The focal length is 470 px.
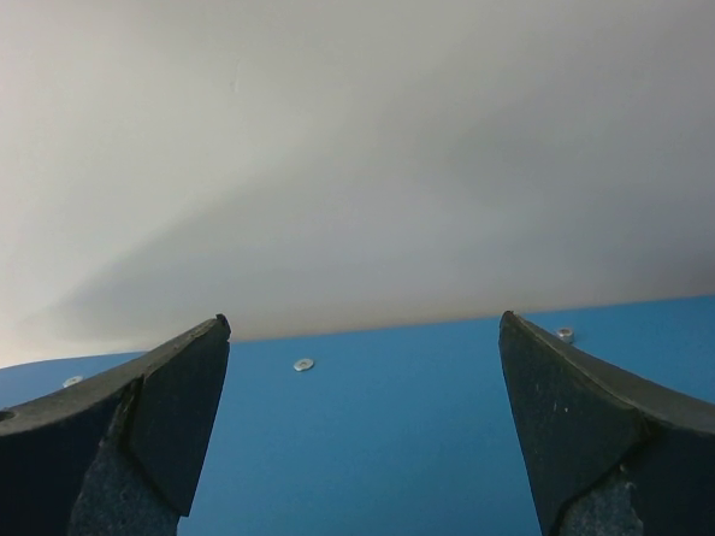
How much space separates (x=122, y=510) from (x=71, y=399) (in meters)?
0.022

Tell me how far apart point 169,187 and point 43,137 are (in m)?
0.105

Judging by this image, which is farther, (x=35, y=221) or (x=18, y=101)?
(x=35, y=221)

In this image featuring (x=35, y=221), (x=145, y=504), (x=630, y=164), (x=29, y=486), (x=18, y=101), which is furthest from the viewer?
(x=35, y=221)

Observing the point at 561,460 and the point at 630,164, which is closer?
the point at 561,460

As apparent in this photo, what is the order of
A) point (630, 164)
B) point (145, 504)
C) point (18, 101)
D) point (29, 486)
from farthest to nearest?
point (18, 101) → point (630, 164) → point (145, 504) → point (29, 486)

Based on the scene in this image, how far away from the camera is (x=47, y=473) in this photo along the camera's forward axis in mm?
66

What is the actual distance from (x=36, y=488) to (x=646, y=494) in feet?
0.286

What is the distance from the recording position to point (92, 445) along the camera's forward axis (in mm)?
77

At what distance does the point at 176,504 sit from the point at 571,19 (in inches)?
13.54

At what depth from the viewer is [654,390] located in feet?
0.282

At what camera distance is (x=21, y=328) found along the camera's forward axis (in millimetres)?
475

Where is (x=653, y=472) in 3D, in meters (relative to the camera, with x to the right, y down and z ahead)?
(0.043, 0.030, 0.067)

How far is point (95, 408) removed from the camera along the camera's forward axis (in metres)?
0.079

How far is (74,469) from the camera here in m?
0.072

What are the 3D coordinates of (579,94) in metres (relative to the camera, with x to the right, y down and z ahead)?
(0.156, -0.122, 0.324)

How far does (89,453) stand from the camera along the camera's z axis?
2.98 inches

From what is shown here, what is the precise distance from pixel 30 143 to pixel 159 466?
0.388m

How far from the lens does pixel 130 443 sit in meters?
0.088

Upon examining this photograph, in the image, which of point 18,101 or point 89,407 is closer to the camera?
point 89,407

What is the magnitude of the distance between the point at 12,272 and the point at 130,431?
454 mm

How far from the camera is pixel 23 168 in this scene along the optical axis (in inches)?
15.52

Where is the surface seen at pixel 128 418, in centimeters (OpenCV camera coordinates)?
(-4.2, 2.8, 8.7)
